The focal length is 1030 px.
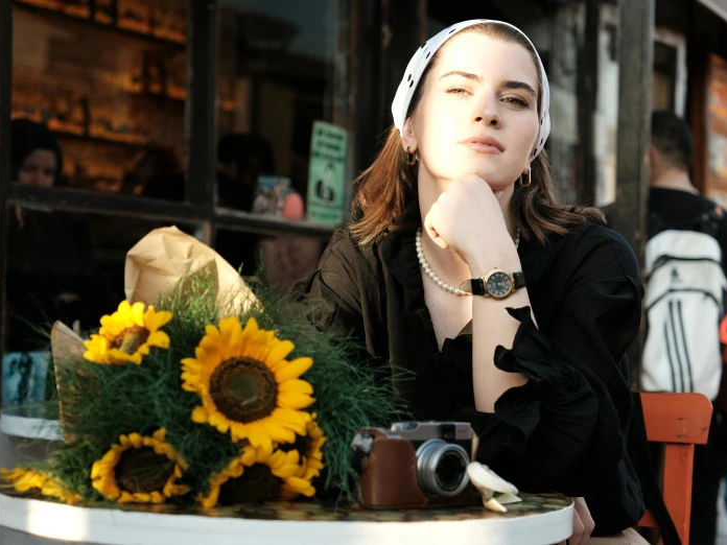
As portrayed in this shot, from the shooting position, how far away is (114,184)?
11.8 feet

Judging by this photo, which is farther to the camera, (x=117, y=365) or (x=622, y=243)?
(x=622, y=243)

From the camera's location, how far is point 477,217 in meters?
1.79

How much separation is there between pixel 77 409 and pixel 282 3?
3399mm

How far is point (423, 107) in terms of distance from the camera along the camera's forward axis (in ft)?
6.56

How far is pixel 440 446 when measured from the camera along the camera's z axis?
4.28ft

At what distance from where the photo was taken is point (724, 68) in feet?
23.0

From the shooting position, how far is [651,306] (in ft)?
12.9

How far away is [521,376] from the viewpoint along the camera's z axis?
1681 millimetres

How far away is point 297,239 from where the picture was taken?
4108 mm

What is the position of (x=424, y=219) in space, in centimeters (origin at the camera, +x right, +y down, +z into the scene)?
(12, -10, 201)

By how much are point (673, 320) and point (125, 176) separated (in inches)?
81.9

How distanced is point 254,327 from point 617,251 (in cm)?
97

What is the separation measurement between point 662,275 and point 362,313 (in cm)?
222

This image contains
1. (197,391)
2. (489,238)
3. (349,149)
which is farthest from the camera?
(349,149)

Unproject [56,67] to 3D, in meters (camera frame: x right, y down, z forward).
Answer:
(-1.12, -0.75, 3.78)

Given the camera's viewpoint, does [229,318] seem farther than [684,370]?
No

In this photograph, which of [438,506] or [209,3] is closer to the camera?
[438,506]

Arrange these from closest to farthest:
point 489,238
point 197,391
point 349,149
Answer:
1. point 197,391
2. point 489,238
3. point 349,149

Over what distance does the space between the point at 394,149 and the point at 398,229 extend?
0.27 meters

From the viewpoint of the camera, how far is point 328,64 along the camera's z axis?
436cm

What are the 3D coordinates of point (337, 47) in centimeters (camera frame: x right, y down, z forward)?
(-11, -95, 436)

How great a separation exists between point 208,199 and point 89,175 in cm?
42
